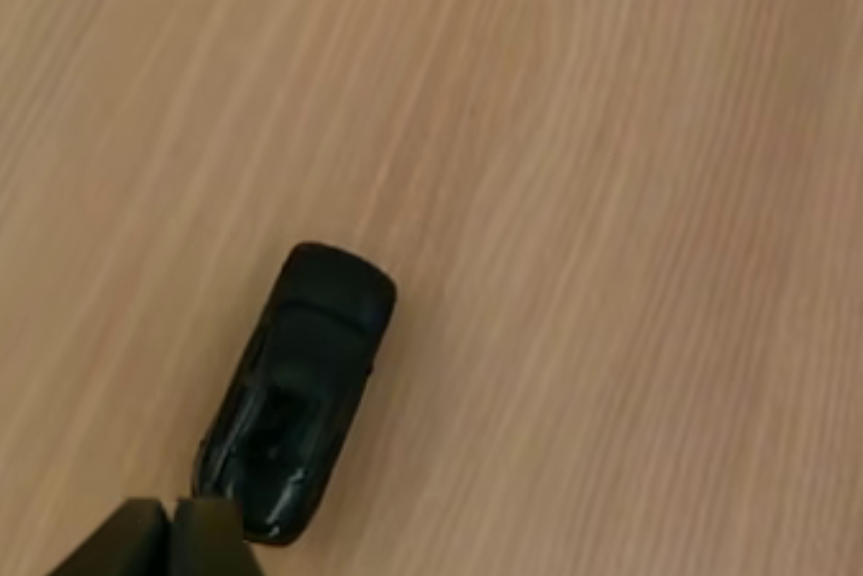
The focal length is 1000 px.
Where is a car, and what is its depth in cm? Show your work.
Position in the image: (300, 392)
Edge pixels: (236, 371), (352, 417)
Span in the image = √((352 − 236)² + (417 − 371)²) = 125 px
Real span ≈ 2.7 cm
Depth = focal length × real span / span in the image = 1000 × 2.7 / 125 = 21.6 cm
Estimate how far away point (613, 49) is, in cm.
26.5
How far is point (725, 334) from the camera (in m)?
0.248
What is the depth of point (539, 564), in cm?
22.7
